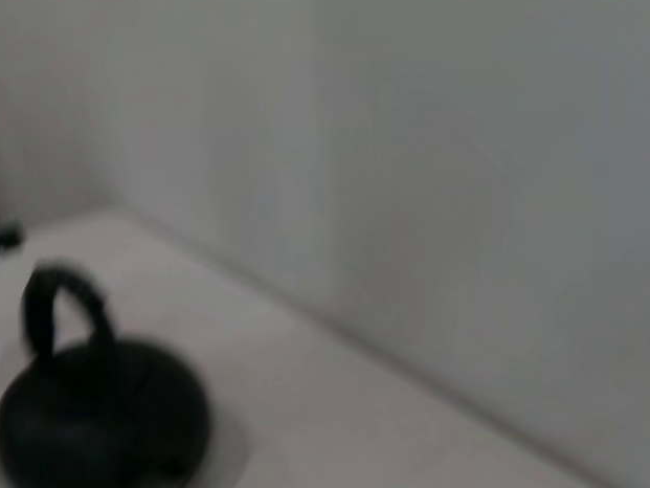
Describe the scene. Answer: A blurry view shows a black, rounded object with a looped handle on a pale, flat surface. Plain greyish walls rise behind the surface and meet at a corner on the left. A small part of another dark object shows at the left edge.
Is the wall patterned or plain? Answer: Plain, with faint soft shading
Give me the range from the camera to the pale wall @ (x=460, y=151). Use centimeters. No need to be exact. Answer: 40 cm
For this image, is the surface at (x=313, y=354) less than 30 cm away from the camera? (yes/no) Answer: no
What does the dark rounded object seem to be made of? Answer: The image is too blurry to be sure, but it could be metal or a hard plastic.
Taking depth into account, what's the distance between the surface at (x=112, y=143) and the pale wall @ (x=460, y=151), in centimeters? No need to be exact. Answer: 47 cm
